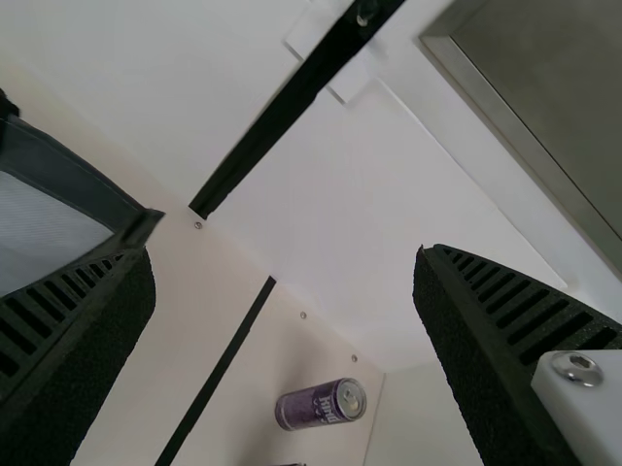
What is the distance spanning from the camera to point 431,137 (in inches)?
17.97

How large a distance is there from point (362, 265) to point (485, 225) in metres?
0.203

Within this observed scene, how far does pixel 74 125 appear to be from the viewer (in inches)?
24.10

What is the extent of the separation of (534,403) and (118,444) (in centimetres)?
53.5

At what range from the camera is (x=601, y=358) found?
6.1cm

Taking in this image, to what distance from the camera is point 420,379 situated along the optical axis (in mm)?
706

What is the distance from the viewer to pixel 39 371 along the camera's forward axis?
66mm

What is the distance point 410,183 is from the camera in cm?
50.5

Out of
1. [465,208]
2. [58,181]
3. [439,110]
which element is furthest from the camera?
[439,110]

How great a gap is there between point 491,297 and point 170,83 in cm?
55.9

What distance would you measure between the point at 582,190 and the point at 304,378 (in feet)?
1.781

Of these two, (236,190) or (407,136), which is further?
(236,190)

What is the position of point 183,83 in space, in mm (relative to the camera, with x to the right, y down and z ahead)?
(-180, -208, 531)

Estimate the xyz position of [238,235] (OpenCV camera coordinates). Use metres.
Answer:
(-0.130, 0.005, 0.683)

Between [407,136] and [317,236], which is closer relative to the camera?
[407,136]

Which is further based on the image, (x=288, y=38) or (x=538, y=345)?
(x=288, y=38)

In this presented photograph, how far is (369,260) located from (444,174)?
7.64 inches

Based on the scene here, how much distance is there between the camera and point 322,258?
0.650 meters

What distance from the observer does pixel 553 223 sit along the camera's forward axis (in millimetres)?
649

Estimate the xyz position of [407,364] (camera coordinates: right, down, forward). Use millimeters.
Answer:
(188, 259, 745)

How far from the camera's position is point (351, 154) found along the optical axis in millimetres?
508

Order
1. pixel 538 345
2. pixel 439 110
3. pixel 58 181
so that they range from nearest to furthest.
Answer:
pixel 538 345 → pixel 58 181 → pixel 439 110

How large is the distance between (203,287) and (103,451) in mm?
255
